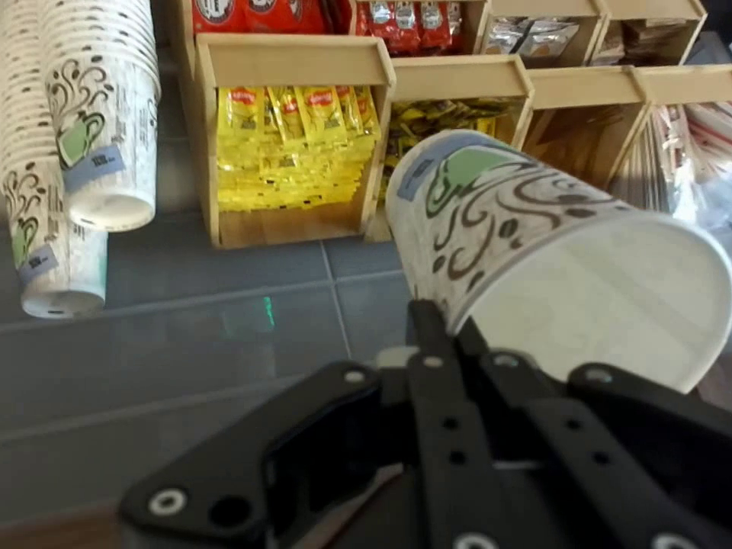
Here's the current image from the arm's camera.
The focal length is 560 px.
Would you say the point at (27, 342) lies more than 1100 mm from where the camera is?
no

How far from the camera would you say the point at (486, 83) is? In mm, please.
557 mm

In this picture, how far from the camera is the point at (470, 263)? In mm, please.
155 mm

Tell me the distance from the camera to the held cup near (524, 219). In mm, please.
153 mm

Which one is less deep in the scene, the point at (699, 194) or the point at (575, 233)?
the point at (575, 233)

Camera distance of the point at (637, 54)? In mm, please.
790 mm

